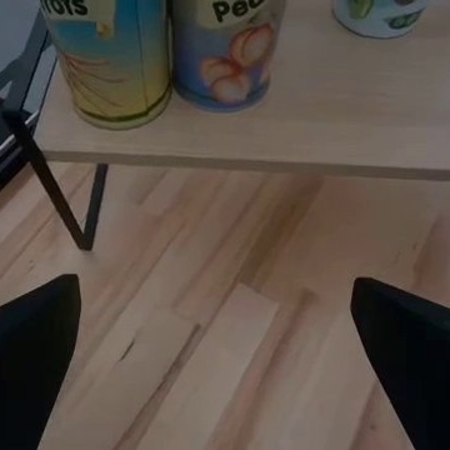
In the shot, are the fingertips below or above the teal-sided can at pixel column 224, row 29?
below
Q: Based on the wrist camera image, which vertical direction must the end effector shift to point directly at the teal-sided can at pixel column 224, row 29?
up
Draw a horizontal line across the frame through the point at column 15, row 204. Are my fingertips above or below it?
below
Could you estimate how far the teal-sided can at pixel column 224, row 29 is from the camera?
8.3 inches
